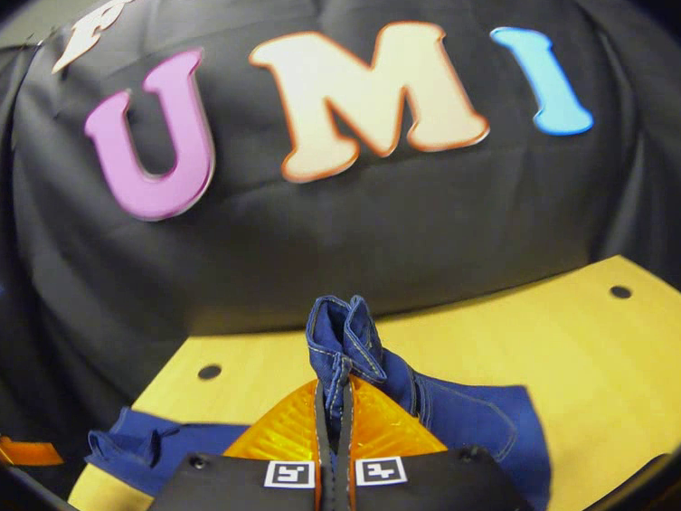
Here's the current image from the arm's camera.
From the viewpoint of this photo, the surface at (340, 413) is 10.4 cm away.
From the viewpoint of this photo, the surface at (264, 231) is 52.0 cm away.
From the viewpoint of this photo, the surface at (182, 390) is 48.7 cm away.
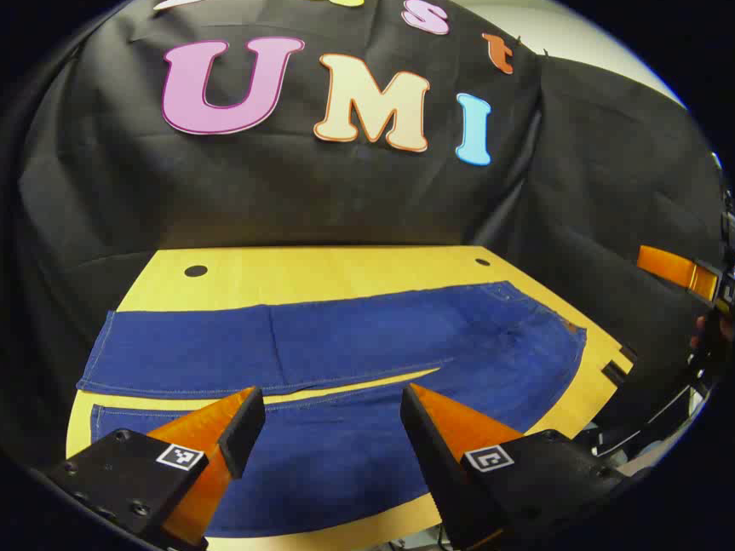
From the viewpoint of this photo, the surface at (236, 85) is 42.3 cm away.
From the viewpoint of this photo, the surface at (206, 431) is 7.7 cm away.
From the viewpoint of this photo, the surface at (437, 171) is 74.8 cm away.
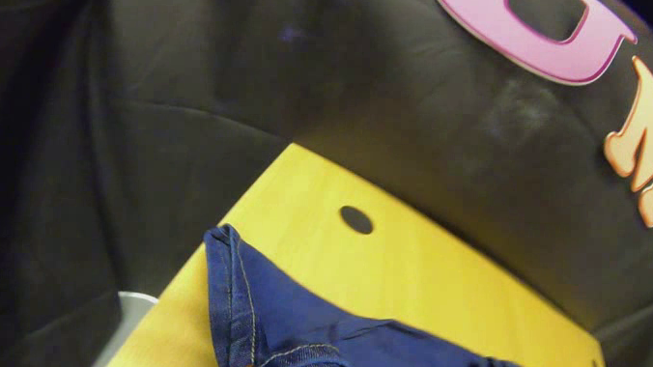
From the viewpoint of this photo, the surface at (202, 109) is 49.4 cm away.
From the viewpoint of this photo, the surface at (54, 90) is 34.3 cm away.
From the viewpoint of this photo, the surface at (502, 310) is 39.4 cm away.
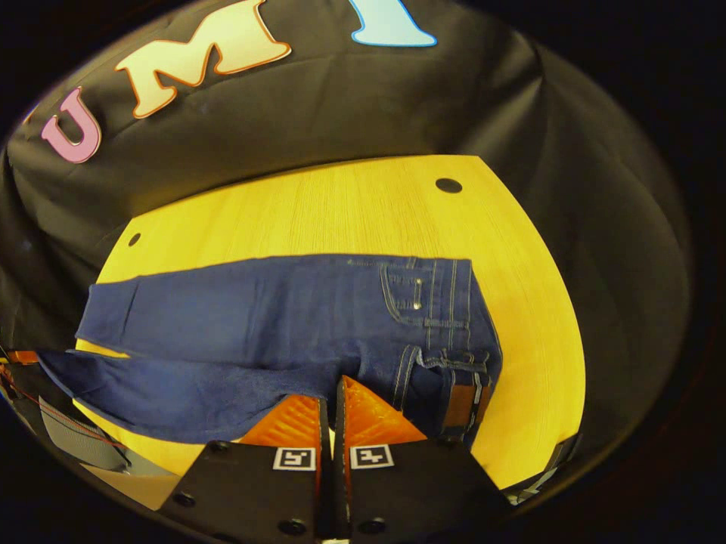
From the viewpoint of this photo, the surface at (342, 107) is 40.6 cm away.
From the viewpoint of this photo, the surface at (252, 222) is 43.9 cm away.
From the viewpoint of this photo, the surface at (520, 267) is 33.6 cm away.
